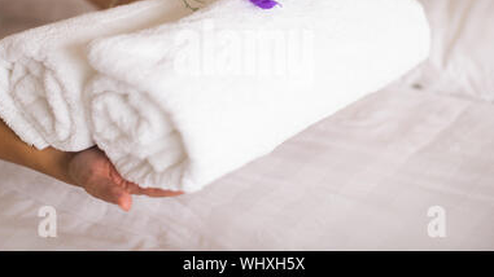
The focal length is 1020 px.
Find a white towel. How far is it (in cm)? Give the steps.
Pixel: (248, 74)
Edge pixels: (95, 136), (419, 7)
Apparent size = sqrt((419 - 95)^2 + (136 - 7)^2) = 349 px
Physical size ≈ 27.7 cm
Depth = focal length * physical size / apparent size = 1020 * 27.7 / 349 = 81.0 cm
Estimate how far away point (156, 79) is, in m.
0.76
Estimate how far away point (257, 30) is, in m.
0.82
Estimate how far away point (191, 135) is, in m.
0.75
